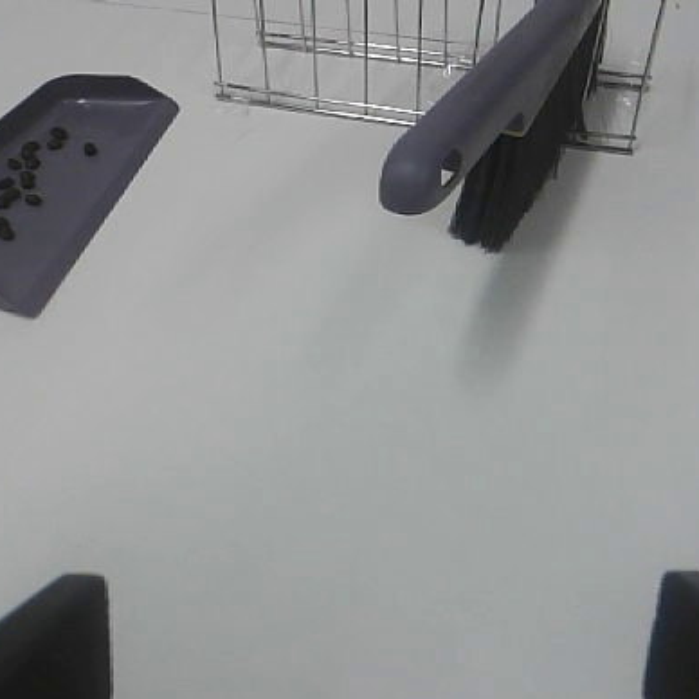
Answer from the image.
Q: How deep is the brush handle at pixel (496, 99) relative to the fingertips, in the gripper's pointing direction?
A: around 0.350 metres
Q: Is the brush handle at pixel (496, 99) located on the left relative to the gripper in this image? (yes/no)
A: no
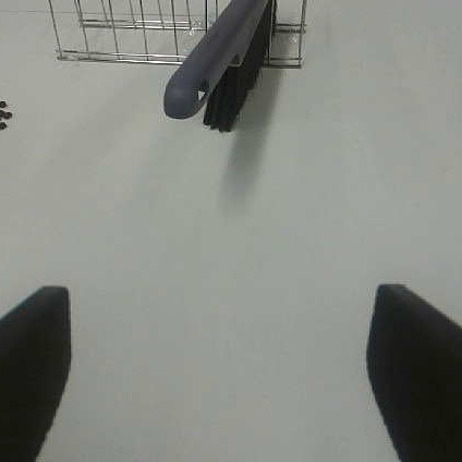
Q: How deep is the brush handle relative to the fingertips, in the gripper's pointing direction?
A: around 0.367 metres
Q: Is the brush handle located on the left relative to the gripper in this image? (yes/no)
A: no
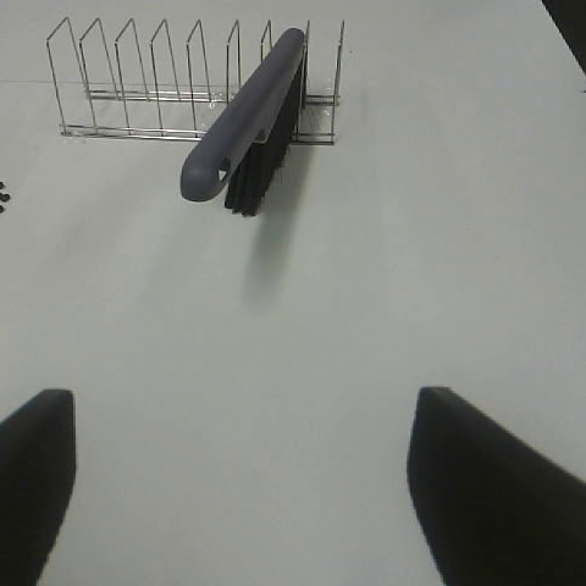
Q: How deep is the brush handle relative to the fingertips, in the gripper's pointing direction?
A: around 0.365 metres
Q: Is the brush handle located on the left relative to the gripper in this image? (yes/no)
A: no
